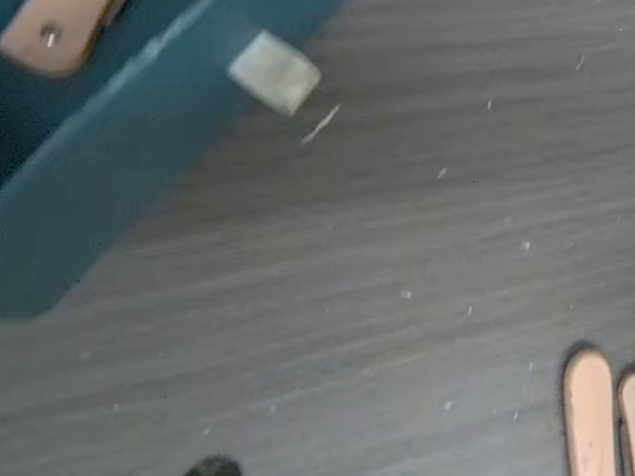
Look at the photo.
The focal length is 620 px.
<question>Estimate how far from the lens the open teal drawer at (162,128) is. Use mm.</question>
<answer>The open teal drawer at (162,128) sits about 196 mm away.</answer>
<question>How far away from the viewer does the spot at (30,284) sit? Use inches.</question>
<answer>Around 8.1 in.</answer>
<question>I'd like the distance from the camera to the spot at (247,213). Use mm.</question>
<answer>Its depth is about 307 mm.</answer>
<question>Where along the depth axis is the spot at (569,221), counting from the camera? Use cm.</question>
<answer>Maybe 29.9 cm.</answer>
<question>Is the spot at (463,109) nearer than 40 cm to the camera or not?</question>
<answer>Yes.</answer>
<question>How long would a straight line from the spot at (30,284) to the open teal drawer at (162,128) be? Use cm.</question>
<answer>Looks like 5.2 cm.</answer>
